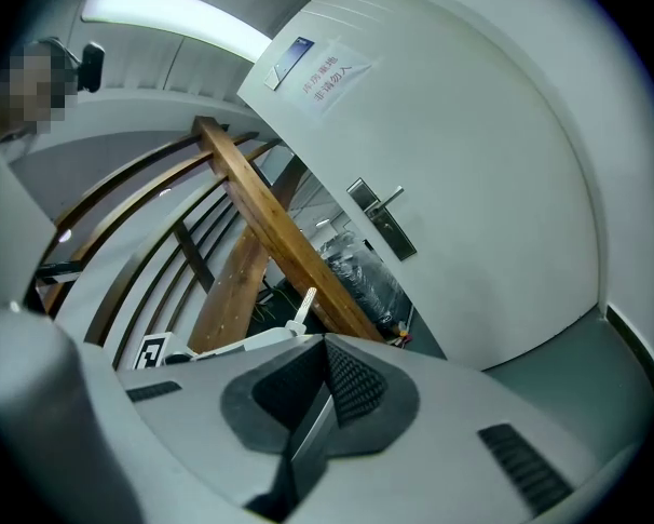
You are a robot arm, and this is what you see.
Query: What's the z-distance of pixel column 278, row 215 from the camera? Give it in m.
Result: The depth is 0.818 meters.
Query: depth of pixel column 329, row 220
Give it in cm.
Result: 480.4 centimeters, roughly.
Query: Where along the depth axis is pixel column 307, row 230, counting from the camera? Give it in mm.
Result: It's 4214 millimeters away.
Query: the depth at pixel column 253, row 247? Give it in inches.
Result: The depth is 31.7 inches.
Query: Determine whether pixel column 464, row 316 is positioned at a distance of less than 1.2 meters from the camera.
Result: Yes.
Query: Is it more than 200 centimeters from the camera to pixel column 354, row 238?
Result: No.
